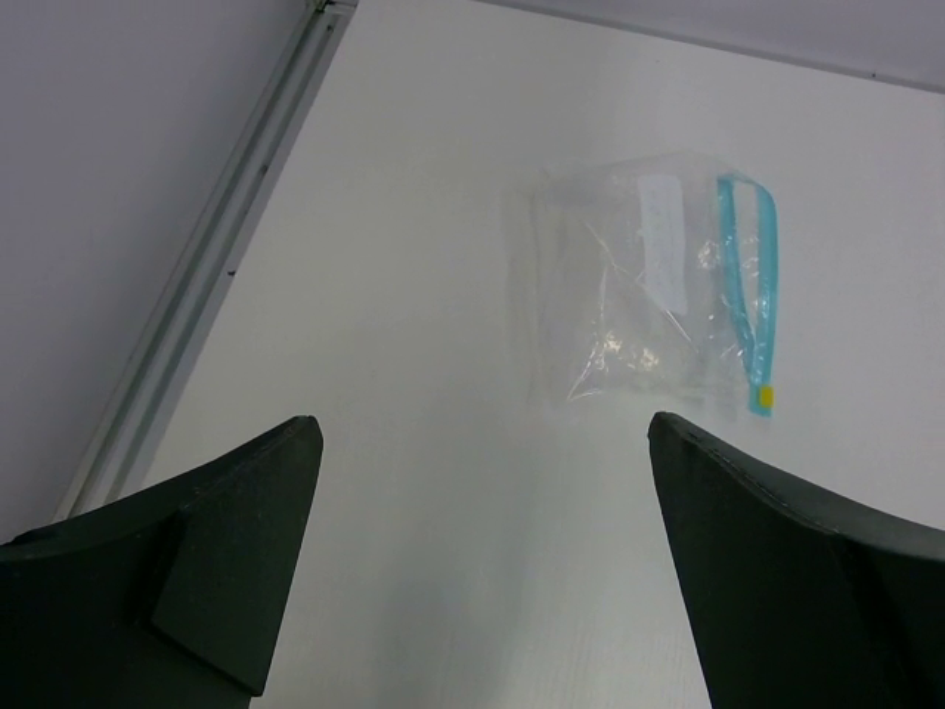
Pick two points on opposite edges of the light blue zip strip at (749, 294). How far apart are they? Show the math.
Actual size ≈ 4.1 cm
Endpoints: (727, 296), (777, 293)
Size in pixels = √((777 − 727)² + (296 − 293)²) = 50 px
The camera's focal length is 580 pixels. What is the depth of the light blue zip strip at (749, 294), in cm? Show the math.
Depth = focal length × actual size ÷ size in pixels = 580 × 4.1 ÷ 50 = 47.6 cm
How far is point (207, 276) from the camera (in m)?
0.474
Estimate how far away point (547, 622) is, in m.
0.379
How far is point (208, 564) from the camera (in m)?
0.091
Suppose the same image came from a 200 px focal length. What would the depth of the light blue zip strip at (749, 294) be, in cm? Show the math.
Depth = focal length × actual size ÷ size in pixels = 200 × 4.1 ÷ 50 = 16.4 cm
